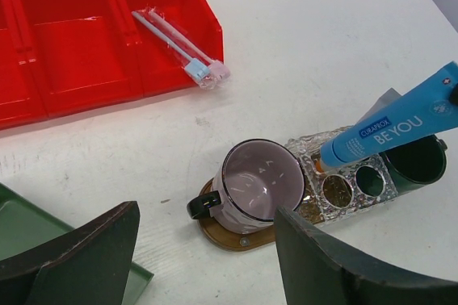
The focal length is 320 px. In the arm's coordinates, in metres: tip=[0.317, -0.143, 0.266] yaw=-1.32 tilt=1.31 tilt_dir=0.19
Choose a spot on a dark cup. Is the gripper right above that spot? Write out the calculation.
Dark cup: pixel (415, 163)
Spot straight below the gripper: (166, 272)
Offset right in the picture ≈ 0.308 m
Offset up in the picture ≈ 0.139 m
Picture right, in the arm's axes = (cos(yaw), sin(yaw)) = (cos(-1.32), sin(-1.32)) = (0.248, -0.969)
Picture up, in the arm's axes = (-sin(yaw), cos(yaw)) = (0.969, 0.248)
Move = offset right × picture right + offset up × picture up = 0.308 × (0.248, -0.969) + 0.139 × (0.969, 0.248) = (0.211, -0.264) m
Goal = tip + move = (0.317, -0.143) + (0.211, -0.264) = (0.528, -0.407) m
Length of the move = √(0.211² + (-0.264)²) = 0.338 m
Lined up (within 0.02 m)? 0.338 ≥ 0.02, so no
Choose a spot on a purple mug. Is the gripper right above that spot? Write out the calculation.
Purple mug: pixel (259, 178)
Spot straight below the gripper: (166, 272)
Offset right in the picture ≈ 0.104 m
Offset up in the picture ≈ 0.113 m
Picture right, in the arm's axes = (cos(yaw), sin(yaw)) = (cos(-1.32), sin(-1.32)) = (0.248, -0.969)
Picture up, in the arm's axes = (-sin(yaw), cos(yaw)) = (0.969, 0.248)
Move = offset right × picture right + offset up × picture up = 0.104 × (0.248, -0.969) + 0.113 × (0.969, 0.248) = (0.135, -0.073) m
Goal = tip + move = (0.317, -0.143) + (0.135, -0.073) = (0.452, -0.216) m
Length of the move = √(0.135² + (-0.073)²) = 0.153 m
Lined up (within 0.02 m)? 0.153 ≥ 0.02, so no
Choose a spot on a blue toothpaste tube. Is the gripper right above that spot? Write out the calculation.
Blue toothpaste tube: pixel (424, 112)
Spot straight below the gripper: (166, 272)
Offset right in the picture ≈ 0.156 m
Offset up in the picture ≈ 0.087 m
Picture right, in the arm's axes = (cos(yaw), sin(yaw)) = (cos(-1.32), sin(-1.32)) = (0.248, -0.969)
Picture up, in the arm's axes = (-sin(yaw), cos(yaw)) = (0.969, 0.248)
Move = offset right × picture right + offset up × picture up = 0.156 × (0.248, -0.969) + 0.087 × (0.969, 0.248) = (0.123, -0.130) m
Goal = tip + move = (0.317, -0.143) + (0.123, -0.130) = (0.440, -0.273) m
Length of the move = √(0.123² + (-0.130)²) = 0.179 m
Lined up (within 0.02 m)? 0.179 ≥ 0.02, so no
